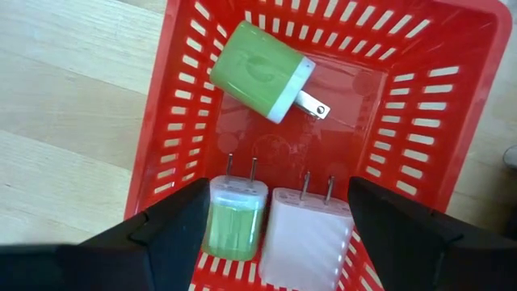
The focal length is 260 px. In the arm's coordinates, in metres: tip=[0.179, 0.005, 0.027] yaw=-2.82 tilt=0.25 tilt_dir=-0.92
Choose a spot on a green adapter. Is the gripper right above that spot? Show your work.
Green adapter: at (260, 69)
Going straight down, the gripper lands at: (282, 167)
Offset right in the image ~ -0.010 m
Offset up in the image ~ 0.050 m
Image right, in the arm's axes = (cos(yaw), sin(yaw)) = (cos(-2.82), sin(-2.82)) = (-0.949, -0.316)
Image up, in the arm's axes = (-sin(yaw), cos(yaw)) = (0.316, -0.949)
Move = offset right * image right + offset up * image up = -0.010 * (-0.949, -0.316) + 0.050 * (0.316, -0.949) = (0.025, -0.044) m
Goal = tip + move = (0.179, 0.005) + (0.025, -0.044) = (0.204, -0.039) m
Distance to move = sqrt(0.025**2 + (-0.044)**2) = 0.051 m
Lined up (within 0.02 m)? 0.051 >= 0.02, so no
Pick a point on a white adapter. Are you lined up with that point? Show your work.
White adapter: at (307, 235)
Going straight down, the gripper lands at: (282, 167)
Offset right in the image ~ 0.011 m
Offset up in the image ~ -0.025 m
Image right, in the arm's axes = (cos(yaw), sin(yaw)) = (cos(-2.82), sin(-2.82)) = (-0.949, -0.316)
Image up, in the arm's axes = (-sin(yaw), cos(yaw)) = (0.316, -0.949)
Move = offset right * image right + offset up * image up = 0.011 * (-0.949, -0.316) + (-0.025) * (0.316, -0.949) = (-0.018, 0.020) m
Goal = tip + move = (0.179, 0.005) + (-0.018, 0.020) = (0.161, 0.025) m
Distance to move = sqrt((-0.018)**2 + 0.020**2) = 0.027 m
Lined up (within 0.02 m)? 0.027 >= 0.02, so no
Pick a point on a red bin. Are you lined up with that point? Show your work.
Red bin: at (485, 48)
Going straight down, the gripper lands at: (282, 167)
Offset right in the image ~ 0.065 m
Offset up in the image ~ 0.052 m
Image right, in the arm's axes = (cos(yaw), sin(yaw)) = (cos(-2.82), sin(-2.82)) = (-0.949, -0.316)
Image up, in the arm's axes = (-sin(yaw), cos(yaw)) = (0.316, -0.949)
Move = offset right * image right + offset up * image up = 0.065 * (-0.949, -0.316) + 0.052 * (0.316, -0.949) = (-0.045, -0.070) m
Goal = tip + move = (0.179, 0.005) + (-0.045, -0.070) = (0.134, -0.065) m
Distance to move = sqrt((-0.045)**2 + (-0.070)**2) = 0.083 m
Lined up (within 0.02 m)? 0.083 >= 0.02, so no
